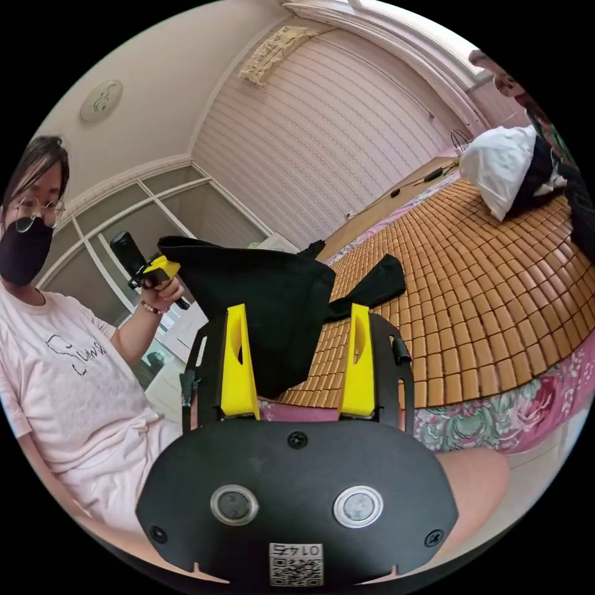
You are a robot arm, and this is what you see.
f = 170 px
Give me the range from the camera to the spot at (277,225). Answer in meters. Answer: 2.44
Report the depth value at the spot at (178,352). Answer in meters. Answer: 1.26
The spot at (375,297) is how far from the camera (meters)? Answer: 0.48
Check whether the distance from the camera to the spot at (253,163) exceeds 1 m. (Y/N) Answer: Y
